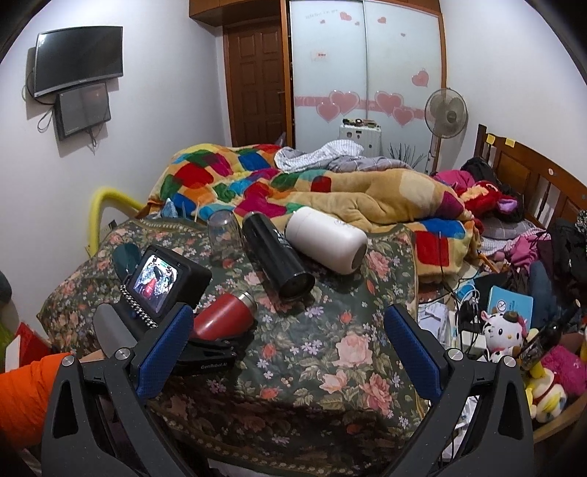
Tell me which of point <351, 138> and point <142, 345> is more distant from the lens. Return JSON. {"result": "point <351, 138>"}
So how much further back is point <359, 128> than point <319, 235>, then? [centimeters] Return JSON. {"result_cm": 125.3}
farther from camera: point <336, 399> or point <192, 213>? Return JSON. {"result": "point <192, 213>"}
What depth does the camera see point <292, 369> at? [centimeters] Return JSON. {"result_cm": 26.8}
